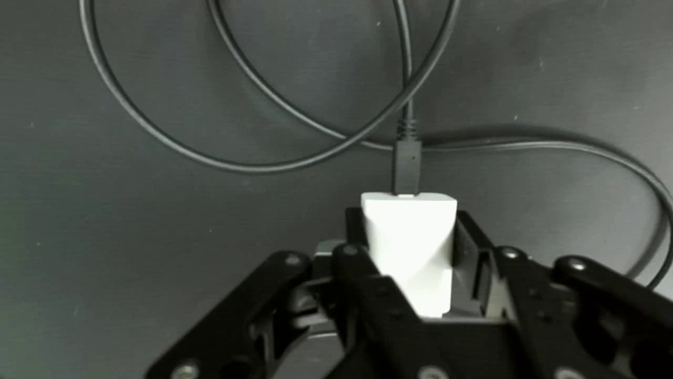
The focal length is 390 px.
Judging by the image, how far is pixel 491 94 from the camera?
0.665 feet

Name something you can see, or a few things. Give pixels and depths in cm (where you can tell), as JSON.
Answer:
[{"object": "black cable", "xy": [246, 168]}, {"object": "plug", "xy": [409, 241], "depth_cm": 15.4}]

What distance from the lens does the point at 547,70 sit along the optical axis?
0.634 feet

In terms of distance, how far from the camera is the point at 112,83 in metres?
0.219

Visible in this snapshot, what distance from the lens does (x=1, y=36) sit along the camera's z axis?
21.8 centimetres

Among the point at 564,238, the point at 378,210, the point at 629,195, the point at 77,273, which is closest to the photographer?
the point at 378,210

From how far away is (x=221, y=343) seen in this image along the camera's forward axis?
0.084 metres

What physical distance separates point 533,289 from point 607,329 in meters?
0.036

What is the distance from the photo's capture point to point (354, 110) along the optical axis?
0.711 feet

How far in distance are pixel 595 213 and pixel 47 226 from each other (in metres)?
0.382

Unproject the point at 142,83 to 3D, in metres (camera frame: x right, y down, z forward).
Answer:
(-0.114, -0.062, 0.223)

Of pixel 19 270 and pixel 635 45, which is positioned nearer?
pixel 635 45

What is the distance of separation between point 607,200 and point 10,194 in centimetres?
40.1

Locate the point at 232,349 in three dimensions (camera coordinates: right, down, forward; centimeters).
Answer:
(-2.3, 3.4, 8.3)

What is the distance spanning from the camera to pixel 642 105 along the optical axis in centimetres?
19.7

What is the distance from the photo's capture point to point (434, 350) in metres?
0.075

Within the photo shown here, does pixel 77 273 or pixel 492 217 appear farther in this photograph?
pixel 77 273

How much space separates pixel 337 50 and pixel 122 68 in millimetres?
124
